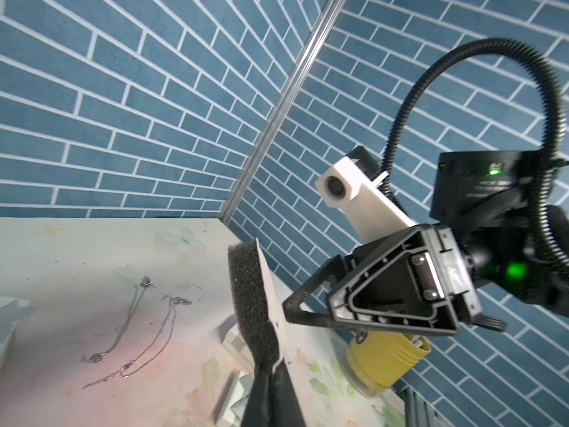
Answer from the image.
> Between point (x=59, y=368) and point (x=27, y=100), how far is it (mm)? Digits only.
332
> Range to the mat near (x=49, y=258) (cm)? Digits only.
33.2
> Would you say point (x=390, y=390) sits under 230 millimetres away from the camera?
No.
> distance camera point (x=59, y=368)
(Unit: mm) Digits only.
237
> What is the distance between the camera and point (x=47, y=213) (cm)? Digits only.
40.3
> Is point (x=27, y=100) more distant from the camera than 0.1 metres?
Yes.
